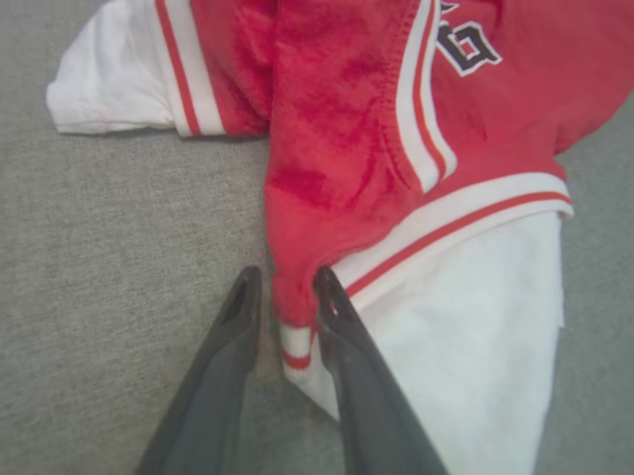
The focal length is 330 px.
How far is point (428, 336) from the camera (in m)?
0.101
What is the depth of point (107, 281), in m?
0.101
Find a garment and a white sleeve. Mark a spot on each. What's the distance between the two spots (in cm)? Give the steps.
Garment: at (419, 99), depth ≈ 11.1 cm
White sleeve: at (107, 93), depth ≈ 11.3 cm
Difference in the image plane ≈ 11.0 cm
Depth difference = 11.3 - 11.1 = 0.2 cm
Total distance = √(difference in the image plane² + depth difference²) = √(11.0² + 0.2²) = 11.0 cm
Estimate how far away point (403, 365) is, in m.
0.098
